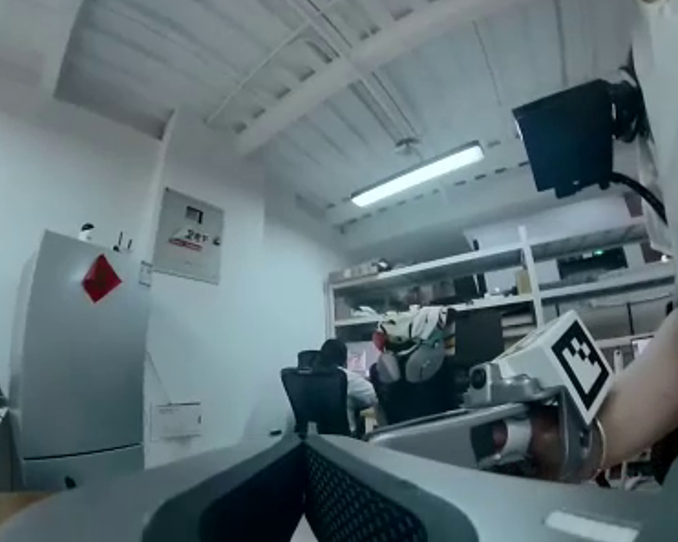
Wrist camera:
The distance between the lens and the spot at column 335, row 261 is 3.49 m.
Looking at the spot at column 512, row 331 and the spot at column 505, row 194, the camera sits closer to the spot at column 512, row 331.
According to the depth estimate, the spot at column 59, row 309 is 0.70 m from the camera.
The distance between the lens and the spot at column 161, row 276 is 1.45 m.
